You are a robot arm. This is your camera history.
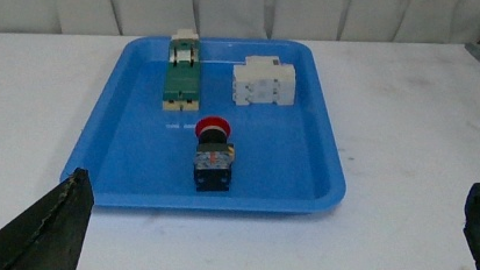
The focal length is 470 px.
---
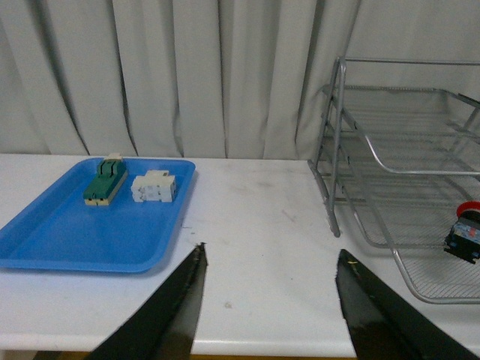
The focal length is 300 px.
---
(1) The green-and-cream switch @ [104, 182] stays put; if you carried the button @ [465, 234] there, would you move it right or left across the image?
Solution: left
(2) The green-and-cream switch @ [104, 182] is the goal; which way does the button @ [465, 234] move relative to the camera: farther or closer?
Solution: farther
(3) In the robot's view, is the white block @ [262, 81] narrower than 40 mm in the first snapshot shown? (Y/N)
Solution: N
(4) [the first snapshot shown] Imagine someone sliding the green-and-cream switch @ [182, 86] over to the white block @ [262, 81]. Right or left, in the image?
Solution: right
